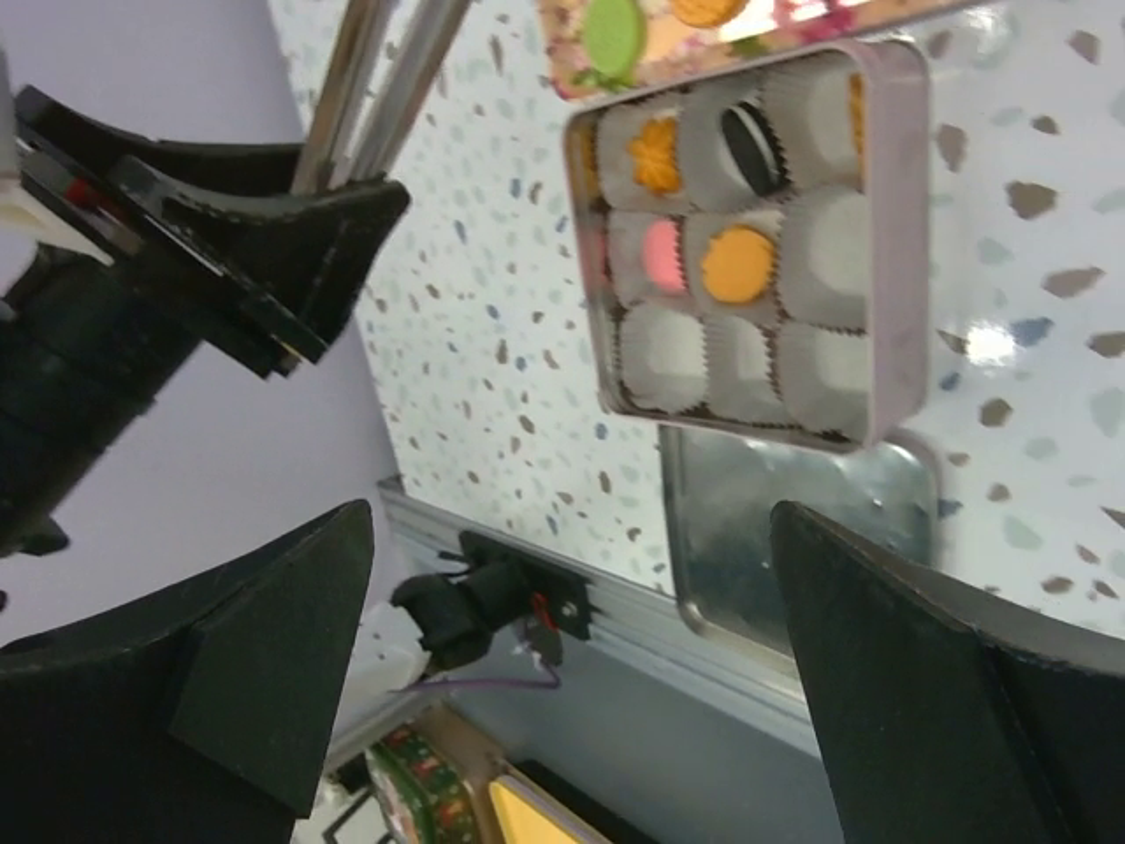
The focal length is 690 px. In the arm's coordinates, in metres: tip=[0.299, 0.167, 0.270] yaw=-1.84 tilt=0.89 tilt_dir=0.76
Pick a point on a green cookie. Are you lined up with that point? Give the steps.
Green cookie: at (616, 27)
Spot straight below the gripper: (997, 295)
Offset right in the picture ≈ -0.226 m
Offset up in the picture ≈ 0.114 m
Picture right, in the arm's axes = (cos(yaw), sin(yaw)) = (cos(-1.84), sin(-1.84)) = (-0.266, -0.964)
Picture up, in the arm's axes = (-sin(yaw), cos(yaw)) = (0.964, -0.266)
Move = offset right × picture right + offset up × picture up = -0.226 × (-0.266, -0.964) + 0.114 × (0.964, -0.266) = (0.170, 0.188) m
Target = tip + move = (0.299, 0.167) + (0.170, 0.188) = (0.469, 0.355) m
Distance to move = √(0.170² + 0.188²) = 0.253 m
Lined up (within 0.02 m)? 0.253 ≥ 0.02, so no
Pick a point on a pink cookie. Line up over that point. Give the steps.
Pink cookie: at (661, 238)
Spot straight below the gripper: (997, 295)
Offset right in the picture ≈ -0.183 m
Offset up in the picture ≈ 0.000 m
Picture right, in the arm's axes = (cos(yaw), sin(yaw)) = (cos(-1.84), sin(-1.84)) = (-0.266, -0.964)
Picture up, in the arm's axes = (-sin(yaw), cos(yaw)) = (0.964, -0.266)
Move = offset right × picture right + offset up × picture up = -0.183 × (-0.266, -0.964) + 0.000 × (0.964, -0.266) = (0.049, 0.176) m
Target = tip + move = (0.299, 0.167) + (0.049, 0.176) = (0.348, 0.343) m
Distance to move = √(0.049² + 0.176²) = 0.183 m
Lined up already (within 0.02 m)? 0.183 ≥ 0.02, so no
